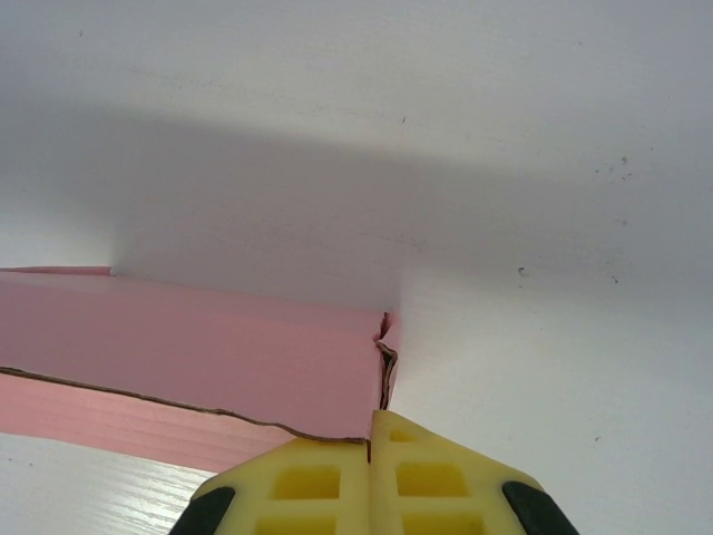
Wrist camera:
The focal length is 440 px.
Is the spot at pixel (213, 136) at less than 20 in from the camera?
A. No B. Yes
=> B. Yes
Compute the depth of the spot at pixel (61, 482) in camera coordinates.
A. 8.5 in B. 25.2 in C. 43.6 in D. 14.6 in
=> A. 8.5 in
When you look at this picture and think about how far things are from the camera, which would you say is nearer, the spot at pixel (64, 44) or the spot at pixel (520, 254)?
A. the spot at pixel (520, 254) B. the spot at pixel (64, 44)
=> A. the spot at pixel (520, 254)
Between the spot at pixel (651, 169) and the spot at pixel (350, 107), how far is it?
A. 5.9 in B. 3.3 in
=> A. 5.9 in
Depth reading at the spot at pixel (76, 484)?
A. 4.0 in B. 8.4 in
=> B. 8.4 in
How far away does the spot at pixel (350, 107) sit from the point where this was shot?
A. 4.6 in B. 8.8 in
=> B. 8.8 in
